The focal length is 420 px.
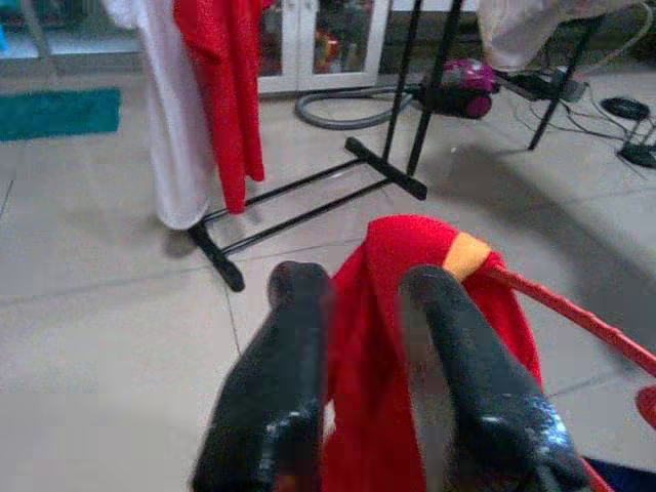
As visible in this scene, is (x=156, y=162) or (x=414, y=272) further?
(x=156, y=162)

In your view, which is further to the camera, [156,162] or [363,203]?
[363,203]

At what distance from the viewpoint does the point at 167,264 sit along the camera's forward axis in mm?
991

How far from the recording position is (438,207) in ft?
3.992

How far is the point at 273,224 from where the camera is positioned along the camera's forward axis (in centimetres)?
110.9

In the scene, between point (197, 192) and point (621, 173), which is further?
point (621, 173)

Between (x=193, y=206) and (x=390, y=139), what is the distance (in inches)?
25.43

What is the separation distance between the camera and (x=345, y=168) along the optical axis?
130.8 cm

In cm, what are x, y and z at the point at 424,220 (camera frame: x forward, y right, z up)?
(18.4, 4.2, 1.2)

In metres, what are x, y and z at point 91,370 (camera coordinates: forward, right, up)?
(0.810, -0.464, -0.237)

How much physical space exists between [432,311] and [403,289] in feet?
0.065

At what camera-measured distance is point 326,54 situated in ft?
4.923

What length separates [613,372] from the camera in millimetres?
882

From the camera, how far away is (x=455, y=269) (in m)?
0.174

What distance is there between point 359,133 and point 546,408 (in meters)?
1.464

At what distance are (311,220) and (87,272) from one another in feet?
1.814

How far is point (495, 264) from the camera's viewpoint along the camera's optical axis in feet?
0.572
